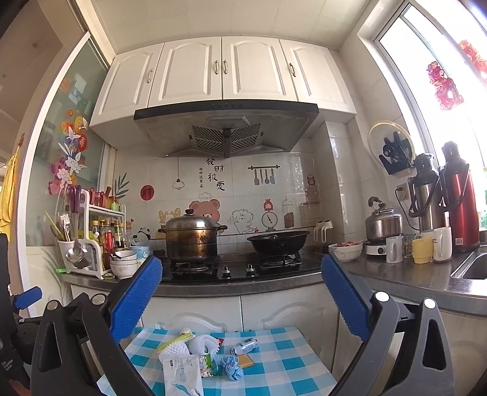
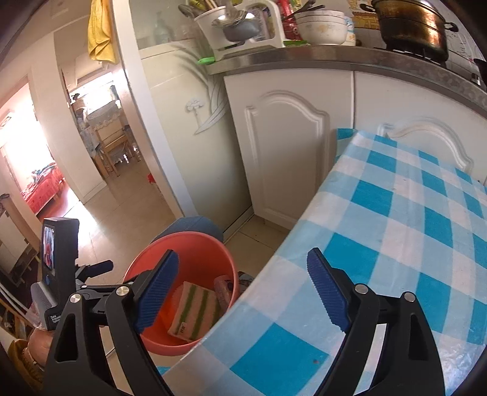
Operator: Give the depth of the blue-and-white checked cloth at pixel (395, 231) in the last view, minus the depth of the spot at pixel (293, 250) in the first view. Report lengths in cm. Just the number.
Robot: -72.5
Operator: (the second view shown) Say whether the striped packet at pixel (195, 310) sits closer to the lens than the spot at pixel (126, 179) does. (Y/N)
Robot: Y
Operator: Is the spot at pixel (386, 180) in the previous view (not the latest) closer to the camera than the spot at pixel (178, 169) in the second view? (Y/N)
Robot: N
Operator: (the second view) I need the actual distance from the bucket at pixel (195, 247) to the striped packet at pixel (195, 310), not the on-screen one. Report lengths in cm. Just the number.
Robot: 13.2
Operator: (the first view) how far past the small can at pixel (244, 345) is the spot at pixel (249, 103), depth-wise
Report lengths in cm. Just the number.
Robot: 35.1
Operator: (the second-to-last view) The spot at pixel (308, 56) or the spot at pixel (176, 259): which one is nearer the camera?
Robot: spot at pixel (176, 259)
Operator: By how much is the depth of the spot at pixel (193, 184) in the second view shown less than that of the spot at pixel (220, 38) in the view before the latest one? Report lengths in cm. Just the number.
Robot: 32.9
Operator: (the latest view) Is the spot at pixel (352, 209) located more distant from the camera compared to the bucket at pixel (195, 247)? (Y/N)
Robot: N
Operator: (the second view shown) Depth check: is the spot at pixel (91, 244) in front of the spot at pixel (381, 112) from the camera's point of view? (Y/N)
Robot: N
